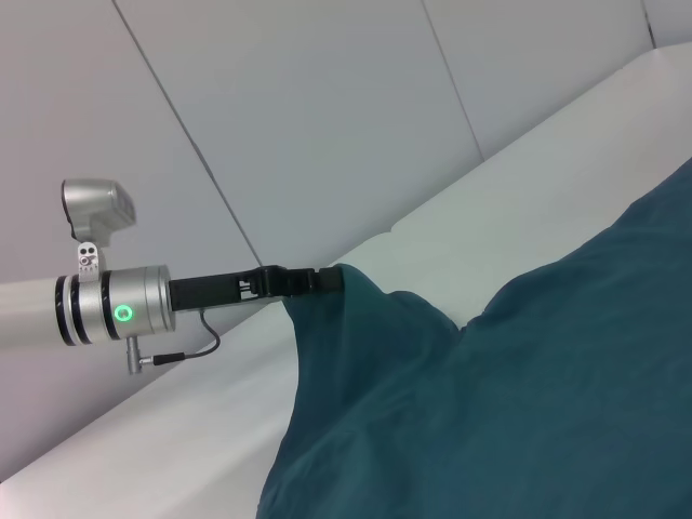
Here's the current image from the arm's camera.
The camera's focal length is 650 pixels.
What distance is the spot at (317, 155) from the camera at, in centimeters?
about 89.1 centimeters
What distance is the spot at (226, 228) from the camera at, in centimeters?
about 85.6 centimeters
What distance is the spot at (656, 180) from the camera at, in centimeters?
about 67.7 centimeters
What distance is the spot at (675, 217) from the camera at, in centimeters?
about 58.8 centimeters
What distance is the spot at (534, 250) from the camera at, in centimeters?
about 66.3 centimeters
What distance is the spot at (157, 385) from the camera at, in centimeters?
about 81.0 centimeters
